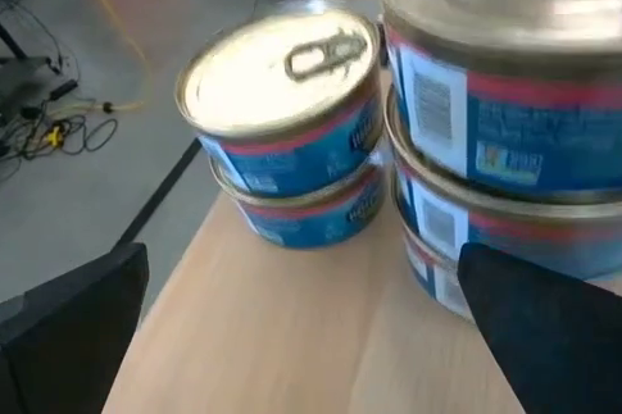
Does the top silver can seen at <539, 3> lie on the left-hand or right-hand side of the gripper?
Relative to the gripper, the top silver can seen at <539, 3> is on the right.
what move, relative to the hand itself, reaches the silver-topped can seen at <277, 91>
Measure in centimetres. No need to be exact.
The gripper-frame move from the fingertips to the silver-topped can seen at <277, 91> is 1 cm left, 4 cm up and 6 cm forward.
